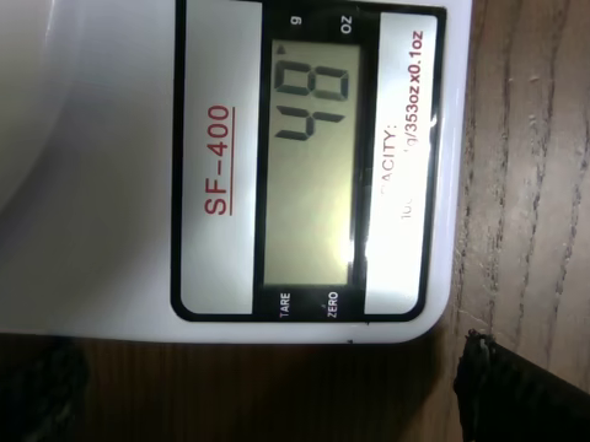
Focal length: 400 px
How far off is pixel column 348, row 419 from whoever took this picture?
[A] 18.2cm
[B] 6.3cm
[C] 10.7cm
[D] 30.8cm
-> C
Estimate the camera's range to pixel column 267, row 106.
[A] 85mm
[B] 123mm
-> A
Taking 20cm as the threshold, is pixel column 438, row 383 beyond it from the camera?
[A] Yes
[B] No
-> B
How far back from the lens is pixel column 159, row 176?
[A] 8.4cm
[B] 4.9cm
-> A
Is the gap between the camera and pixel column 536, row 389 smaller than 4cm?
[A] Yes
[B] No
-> B
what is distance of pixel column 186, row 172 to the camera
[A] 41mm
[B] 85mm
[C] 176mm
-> B
